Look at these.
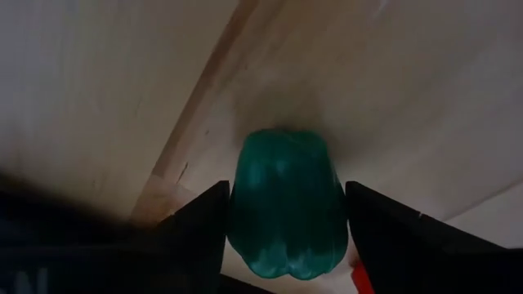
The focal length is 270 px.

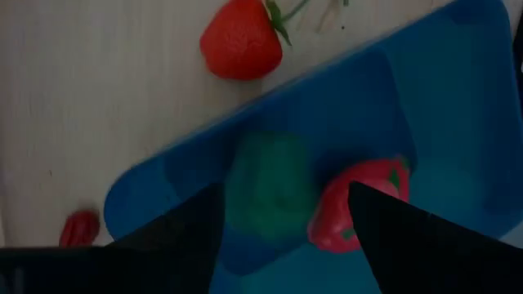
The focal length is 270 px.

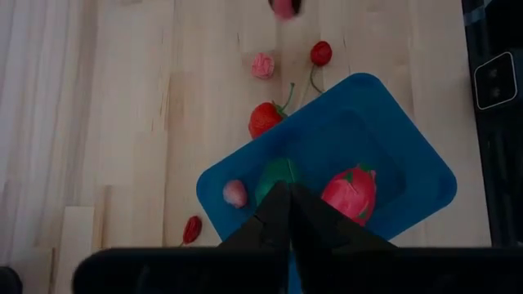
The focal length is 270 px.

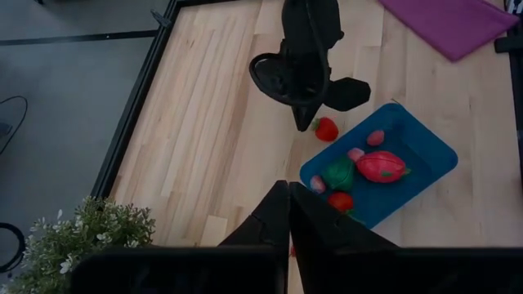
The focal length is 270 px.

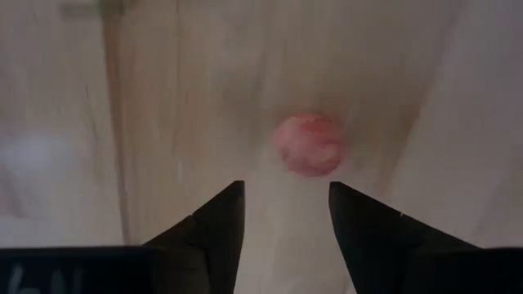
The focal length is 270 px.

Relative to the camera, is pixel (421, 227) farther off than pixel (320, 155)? No.
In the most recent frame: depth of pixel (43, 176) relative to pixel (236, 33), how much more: The distance from the camera to pixel (43, 176) exceeds that to pixel (236, 33) by 0.042 m.
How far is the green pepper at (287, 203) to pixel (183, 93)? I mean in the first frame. The estimated distance from pixel (183, 93) to the green pepper at (287, 203) is 0.060 m.
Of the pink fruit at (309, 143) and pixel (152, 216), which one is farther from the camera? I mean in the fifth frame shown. Of the pair pixel (152, 216) and the pink fruit at (309, 143), the one farther out is pixel (152, 216).
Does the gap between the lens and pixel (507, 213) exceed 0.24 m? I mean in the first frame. No.
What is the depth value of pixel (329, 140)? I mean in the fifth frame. The distance between the camera and pixel (329, 140) comes out to 0.117 m.
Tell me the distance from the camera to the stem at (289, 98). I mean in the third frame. By my estimate, the stem at (289, 98) is 0.299 m from the camera.
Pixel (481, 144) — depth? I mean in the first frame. Pixel (481, 144) is at a depth of 0.112 m.
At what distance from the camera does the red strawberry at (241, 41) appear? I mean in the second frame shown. The photo places the red strawberry at (241, 41) at a depth of 0.123 m.
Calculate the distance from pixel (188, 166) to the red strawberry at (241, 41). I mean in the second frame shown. The segment joining pixel (188, 166) and the red strawberry at (241, 41) has a length of 0.079 m.
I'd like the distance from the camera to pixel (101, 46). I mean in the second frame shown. The z-distance from the camera to pixel (101, 46) is 0.136 m.
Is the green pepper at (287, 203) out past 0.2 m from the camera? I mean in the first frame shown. No.
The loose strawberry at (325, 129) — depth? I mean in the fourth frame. The loose strawberry at (325, 129) lies at roughly 0.462 m from the camera.
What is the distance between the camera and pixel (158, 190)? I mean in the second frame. Along the camera's viewing axis, pixel (158, 190) is 0.160 m out.
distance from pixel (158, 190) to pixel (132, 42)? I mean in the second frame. In the real scene, pixel (158, 190) and pixel (132, 42) are separated by 0.085 m, point to point.
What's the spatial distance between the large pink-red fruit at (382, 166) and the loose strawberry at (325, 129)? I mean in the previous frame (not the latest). The segment joining the large pink-red fruit at (382, 166) and the loose strawberry at (325, 129) has a length of 0.117 m.
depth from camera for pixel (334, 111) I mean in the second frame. Pixel (334, 111) is at a depth of 0.176 m.
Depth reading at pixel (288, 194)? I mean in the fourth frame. By my estimate, pixel (288, 194) is 0.091 m from the camera.
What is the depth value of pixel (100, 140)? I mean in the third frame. The photo places pixel (100, 140) at a depth of 0.333 m.
